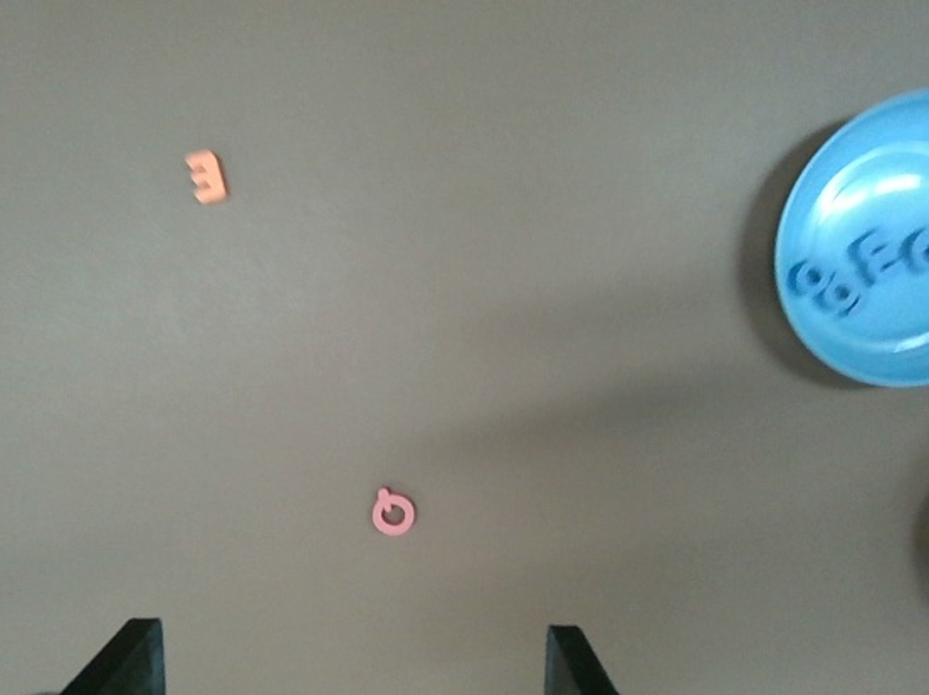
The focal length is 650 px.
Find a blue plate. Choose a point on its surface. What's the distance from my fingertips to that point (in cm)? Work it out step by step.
Where the fingertips would meet: pixel (355, 656), depth ≈ 16.4 cm
Blue plate: pixel (852, 239), depth ≈ 48.4 cm
Forward = object depth - fingertip depth = 48.4 - 16.4 = 32.0 cm
Right of the fingertips ≈ 35.2 cm
Down from the fingertips ≈ -19.1 cm
Total distance = sqrt(forward^2 + right^2 + down^2) = sqrt(32.0^2 + 35.2^2 + (-19.1)^2) = 51.3 cm
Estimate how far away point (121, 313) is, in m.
0.51
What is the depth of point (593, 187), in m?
0.49
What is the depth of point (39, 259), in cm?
50.4
